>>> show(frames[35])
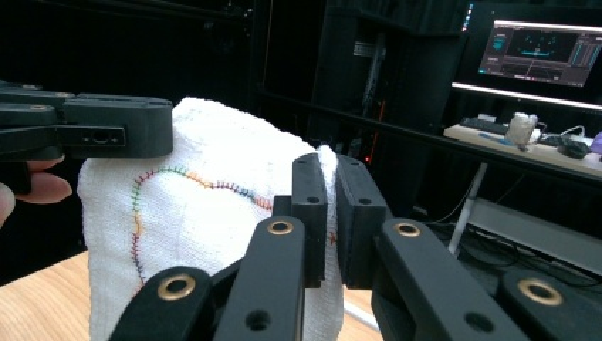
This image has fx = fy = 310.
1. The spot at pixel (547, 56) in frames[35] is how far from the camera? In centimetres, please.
126.1 cm
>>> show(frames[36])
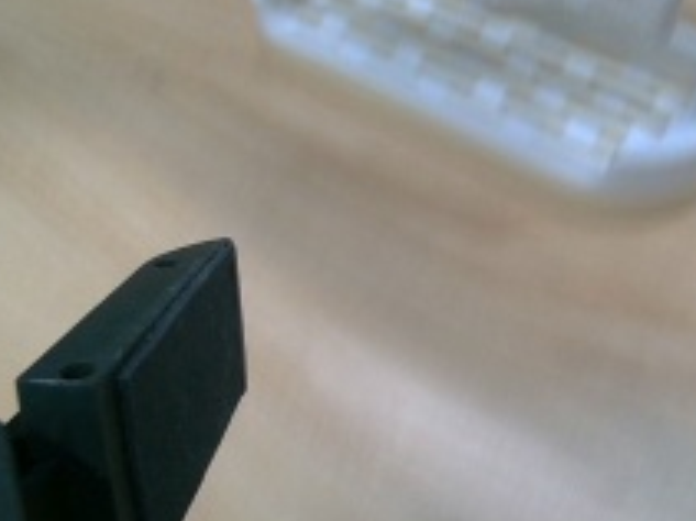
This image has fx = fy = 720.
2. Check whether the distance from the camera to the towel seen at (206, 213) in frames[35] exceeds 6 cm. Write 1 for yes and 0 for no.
1
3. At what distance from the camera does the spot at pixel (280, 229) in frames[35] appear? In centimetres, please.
7.3 cm
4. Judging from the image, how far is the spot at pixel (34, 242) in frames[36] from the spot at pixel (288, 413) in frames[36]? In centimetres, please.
9.4 cm
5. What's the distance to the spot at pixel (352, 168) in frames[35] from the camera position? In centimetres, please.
10.0 cm
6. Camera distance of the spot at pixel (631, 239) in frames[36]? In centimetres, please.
18.9 cm
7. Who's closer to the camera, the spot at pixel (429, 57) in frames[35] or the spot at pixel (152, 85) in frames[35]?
the spot at pixel (152, 85) in frames[35]
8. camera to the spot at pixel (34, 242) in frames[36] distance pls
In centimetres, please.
21.1 cm
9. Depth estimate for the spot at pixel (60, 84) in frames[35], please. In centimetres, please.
101.1 cm
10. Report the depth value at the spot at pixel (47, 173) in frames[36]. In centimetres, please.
23.0 cm
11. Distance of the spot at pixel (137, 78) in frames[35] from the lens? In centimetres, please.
117.8 cm
